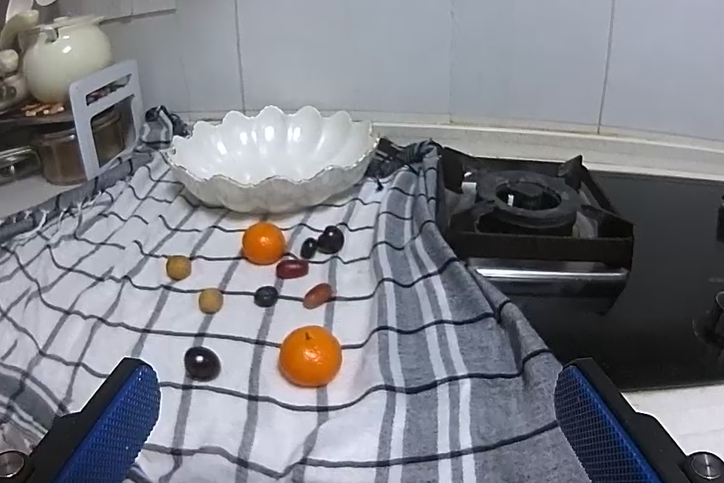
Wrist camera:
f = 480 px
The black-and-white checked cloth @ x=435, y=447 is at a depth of two hundred ninety-two millimetres.
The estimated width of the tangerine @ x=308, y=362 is forty-six millimetres.
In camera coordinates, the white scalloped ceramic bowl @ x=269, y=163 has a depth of seven hundred twelve millimetres.
